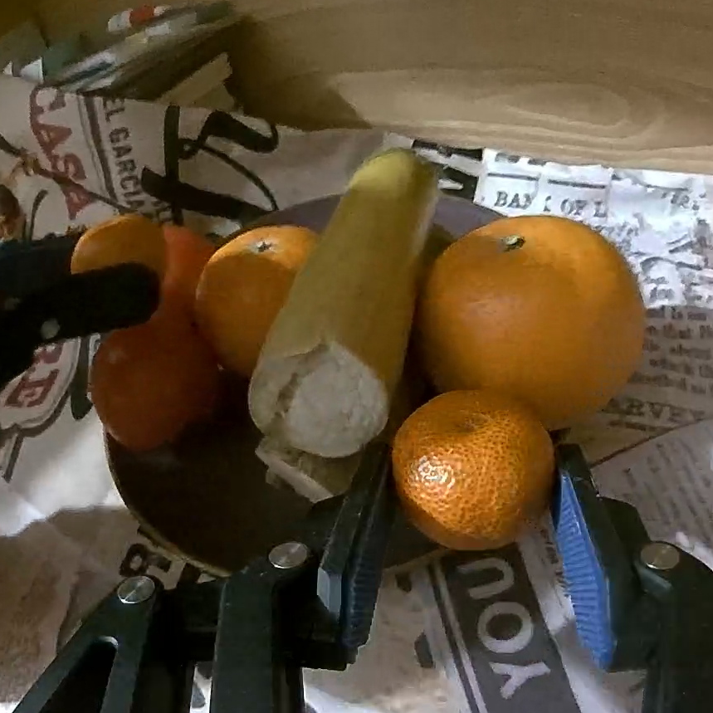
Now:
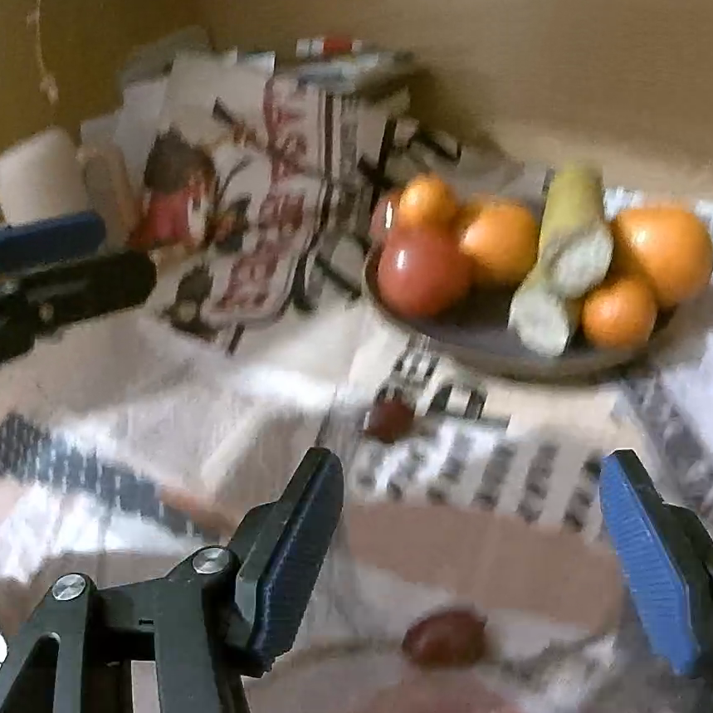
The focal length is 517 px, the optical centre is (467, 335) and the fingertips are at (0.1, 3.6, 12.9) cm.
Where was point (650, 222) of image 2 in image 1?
[492, 287]
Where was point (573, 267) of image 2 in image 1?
[318, 413]
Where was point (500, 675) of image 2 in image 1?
out of view
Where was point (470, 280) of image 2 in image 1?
[219, 390]
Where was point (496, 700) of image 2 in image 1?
out of view
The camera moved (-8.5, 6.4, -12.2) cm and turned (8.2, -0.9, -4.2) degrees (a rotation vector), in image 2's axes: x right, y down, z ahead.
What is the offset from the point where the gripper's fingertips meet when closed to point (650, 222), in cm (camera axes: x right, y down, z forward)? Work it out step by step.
Same point in image 1: (492, 287)
Lens distortion: too large to triangulate
Depth by eye: about 25.1 cm
Right of the camera: about 9.5 cm
Down from the camera: about -5.9 cm
Offset = (right, down, depth) - fingertips = (9.5, -5.9, 25.1) - (0.1, 3.6, 12.9) = (9.4, -9.5, 12.2) cm
Is that point where the fingertips would close? no
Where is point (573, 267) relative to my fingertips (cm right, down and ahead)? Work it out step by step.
Same point in image 1: (318, 413)
Lens distortion: small
Without the rotation = (318, 413) rotated by (-8.2, 0.9, 4.2) degrees = (314, 479)
Disparity in x = 314 - 573 = -259 px
Pixels from centre = 314 - 467 = -153 px
Depth = (focal length * move right - pixels from centre * move ahead) / disparity = (517 * (-8.5) - (-153) * (-12.2)) / (-259) = (-4394.5 - 1866.6) / (-259) = -6261.1 / (-259) = 24.2 cm
Right of the camera = (x - centre x) * depth / focal length = (573 - 467) * 24.2 / 517 = 5.0 cm
Down from the camera = (y - centre y) * depth / focal length = (267 - 335) * 24.2 / 517 = -3.2 cm
Offset = (right, down, depth) - fingertips = (5.0, -3.2, 24.2) - (0.1, 3.6, 12.9) = (4.9, -6.8, 11.3) cm
Is that point where the fingertips would close? no
